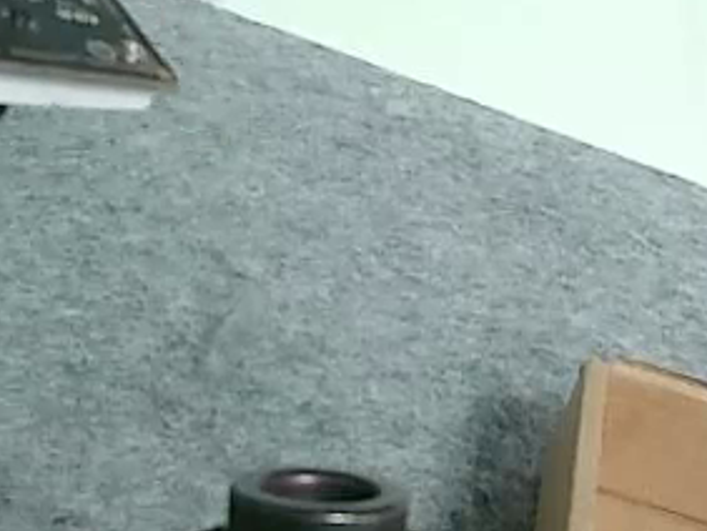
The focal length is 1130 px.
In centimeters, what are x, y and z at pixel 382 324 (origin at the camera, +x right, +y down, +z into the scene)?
(0.9, 1.7, 33.2)

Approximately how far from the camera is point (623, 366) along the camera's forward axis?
0.901 feet

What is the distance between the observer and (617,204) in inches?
16.68

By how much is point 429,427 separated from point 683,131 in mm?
206

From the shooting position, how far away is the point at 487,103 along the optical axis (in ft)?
1.521

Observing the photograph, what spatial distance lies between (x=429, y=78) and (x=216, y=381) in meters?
0.212

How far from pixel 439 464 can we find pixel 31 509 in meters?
0.103

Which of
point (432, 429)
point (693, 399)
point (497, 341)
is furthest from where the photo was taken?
point (497, 341)

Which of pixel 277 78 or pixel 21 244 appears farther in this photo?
pixel 277 78

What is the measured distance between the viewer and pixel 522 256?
379mm

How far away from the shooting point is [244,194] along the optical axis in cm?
37.1

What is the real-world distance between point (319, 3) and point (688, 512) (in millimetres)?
263

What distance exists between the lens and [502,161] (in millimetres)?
430

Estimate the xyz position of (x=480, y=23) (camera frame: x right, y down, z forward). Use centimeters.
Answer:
(5.0, -9.4, 44.9)

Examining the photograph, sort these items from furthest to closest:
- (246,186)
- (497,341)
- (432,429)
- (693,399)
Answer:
(246,186)
(497,341)
(432,429)
(693,399)

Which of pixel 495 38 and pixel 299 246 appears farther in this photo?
pixel 495 38

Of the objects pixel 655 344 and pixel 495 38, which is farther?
pixel 495 38

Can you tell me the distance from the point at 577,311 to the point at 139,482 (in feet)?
0.531

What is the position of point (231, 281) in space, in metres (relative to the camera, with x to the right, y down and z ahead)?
(-0.036, 0.005, 0.332)

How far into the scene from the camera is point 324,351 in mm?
316

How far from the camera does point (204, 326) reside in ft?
1.022

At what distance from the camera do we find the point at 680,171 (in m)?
0.454

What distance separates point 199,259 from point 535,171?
15.1 cm
